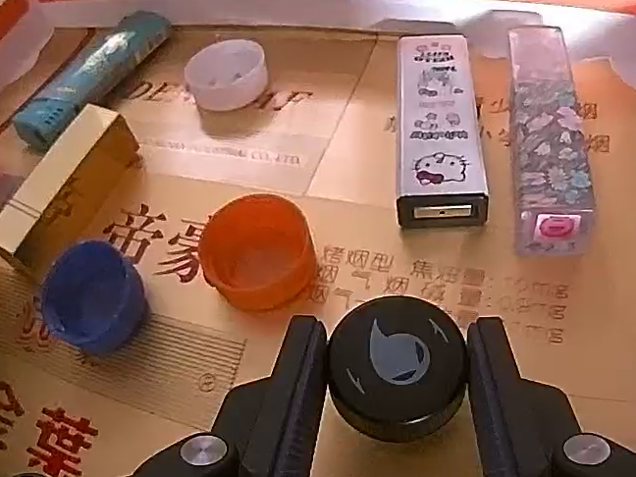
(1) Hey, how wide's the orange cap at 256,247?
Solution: 3 centimeters
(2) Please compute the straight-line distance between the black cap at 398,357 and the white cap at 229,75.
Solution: 14 centimeters
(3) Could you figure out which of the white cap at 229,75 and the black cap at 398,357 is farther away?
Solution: The white cap
